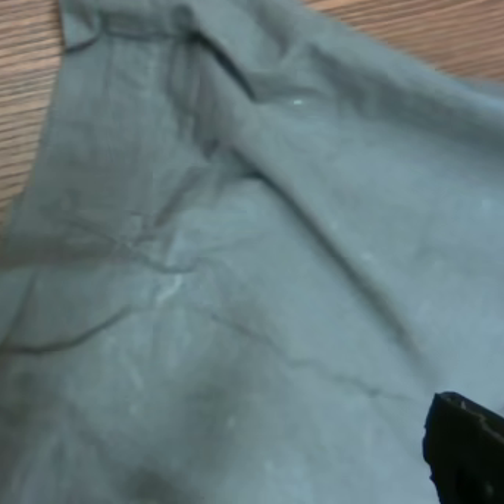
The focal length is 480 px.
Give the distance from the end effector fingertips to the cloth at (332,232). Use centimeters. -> 16
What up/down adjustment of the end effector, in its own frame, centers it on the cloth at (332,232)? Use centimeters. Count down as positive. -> 3
